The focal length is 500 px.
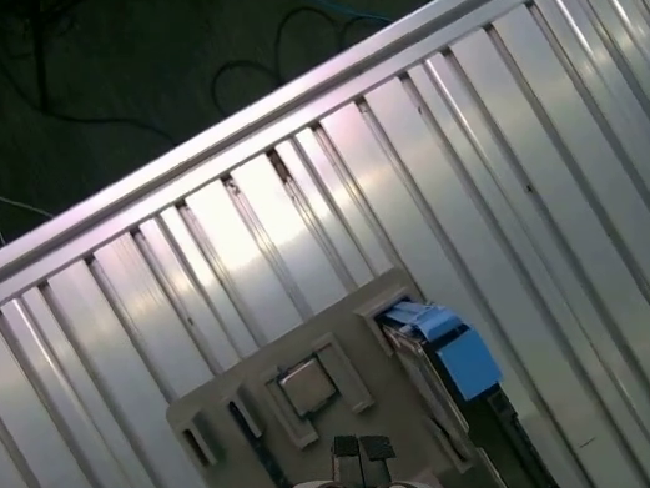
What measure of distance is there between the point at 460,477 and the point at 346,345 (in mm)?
132

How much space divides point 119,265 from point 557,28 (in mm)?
392

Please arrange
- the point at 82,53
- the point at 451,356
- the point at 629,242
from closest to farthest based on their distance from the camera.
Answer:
the point at 451,356 < the point at 629,242 < the point at 82,53

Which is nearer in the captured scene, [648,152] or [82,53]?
[648,152]

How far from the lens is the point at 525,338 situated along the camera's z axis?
37.9 centimetres

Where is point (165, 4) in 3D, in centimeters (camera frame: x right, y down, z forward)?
(-39.6, -59.3, 124.7)

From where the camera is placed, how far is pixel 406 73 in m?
0.40

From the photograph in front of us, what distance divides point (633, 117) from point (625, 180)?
0.05m

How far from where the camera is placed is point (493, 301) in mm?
381

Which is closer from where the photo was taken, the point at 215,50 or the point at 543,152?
the point at 543,152

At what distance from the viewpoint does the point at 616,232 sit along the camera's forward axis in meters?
0.39

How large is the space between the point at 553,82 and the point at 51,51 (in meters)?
1.24

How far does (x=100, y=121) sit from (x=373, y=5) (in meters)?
0.74

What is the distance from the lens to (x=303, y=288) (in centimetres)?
37.7

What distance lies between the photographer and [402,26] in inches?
15.58

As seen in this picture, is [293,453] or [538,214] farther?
[538,214]

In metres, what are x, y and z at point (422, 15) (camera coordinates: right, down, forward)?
(0.077, -0.180, 0.397)

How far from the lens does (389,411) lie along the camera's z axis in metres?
0.36

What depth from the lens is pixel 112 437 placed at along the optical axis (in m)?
0.36

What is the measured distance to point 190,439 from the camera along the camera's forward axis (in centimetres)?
33.6

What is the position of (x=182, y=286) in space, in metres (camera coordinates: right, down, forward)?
(-0.108, 0.032, 0.376)

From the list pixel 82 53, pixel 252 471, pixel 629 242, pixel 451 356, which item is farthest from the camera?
pixel 82 53

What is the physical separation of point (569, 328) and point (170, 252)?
1.031ft
